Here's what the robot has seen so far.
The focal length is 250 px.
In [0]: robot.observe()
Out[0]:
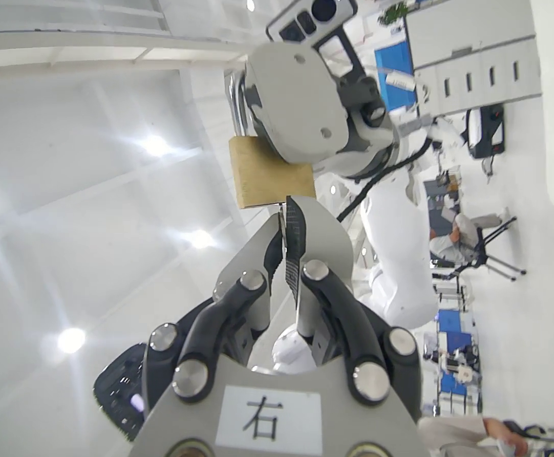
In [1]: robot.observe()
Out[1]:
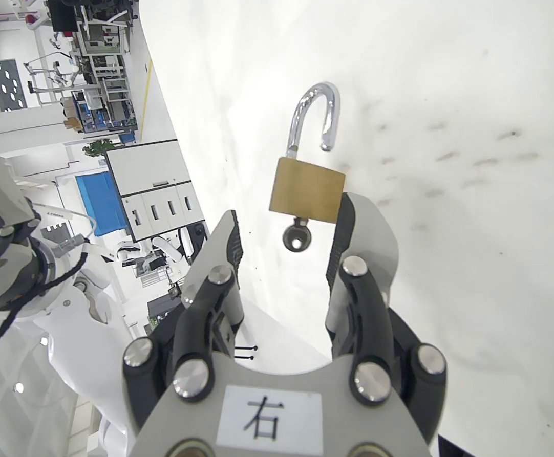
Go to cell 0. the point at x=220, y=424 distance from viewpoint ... 6 centimeters.
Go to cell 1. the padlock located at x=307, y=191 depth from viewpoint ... 13 centimeters.
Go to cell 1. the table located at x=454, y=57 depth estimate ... 9 centimeters.
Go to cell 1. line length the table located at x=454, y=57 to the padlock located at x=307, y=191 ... 8 centimeters.
